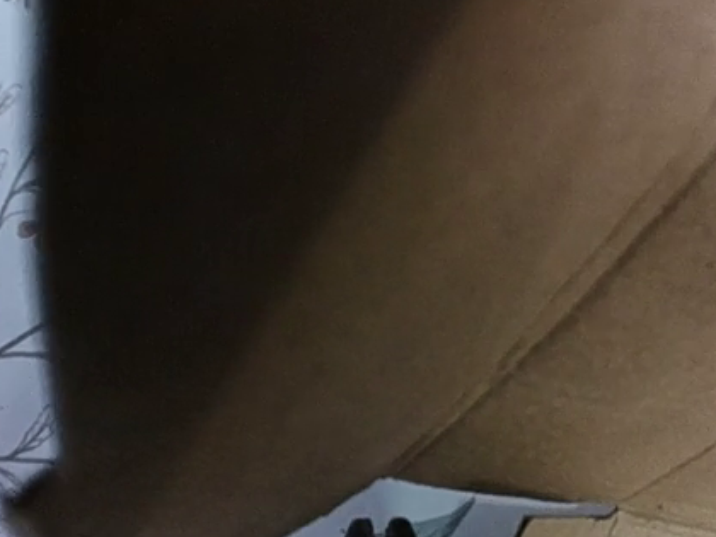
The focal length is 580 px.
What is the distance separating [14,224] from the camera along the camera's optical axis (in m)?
0.12

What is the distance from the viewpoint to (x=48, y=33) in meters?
0.13

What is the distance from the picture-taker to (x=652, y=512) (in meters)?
0.12

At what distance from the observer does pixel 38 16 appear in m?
0.13

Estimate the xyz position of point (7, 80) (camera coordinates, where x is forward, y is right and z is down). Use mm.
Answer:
(127, -92, -48)

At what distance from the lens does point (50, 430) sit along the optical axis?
11.7 cm

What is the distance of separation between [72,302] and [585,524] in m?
0.13

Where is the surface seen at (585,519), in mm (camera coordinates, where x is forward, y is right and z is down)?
(124, 54, 61)

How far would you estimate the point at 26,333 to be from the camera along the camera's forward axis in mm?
119

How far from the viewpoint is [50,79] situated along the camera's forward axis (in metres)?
0.13

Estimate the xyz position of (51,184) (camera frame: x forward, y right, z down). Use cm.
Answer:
(12.4, -7.3, -1.9)

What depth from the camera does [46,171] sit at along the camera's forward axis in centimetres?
12.5

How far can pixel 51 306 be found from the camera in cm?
12.1
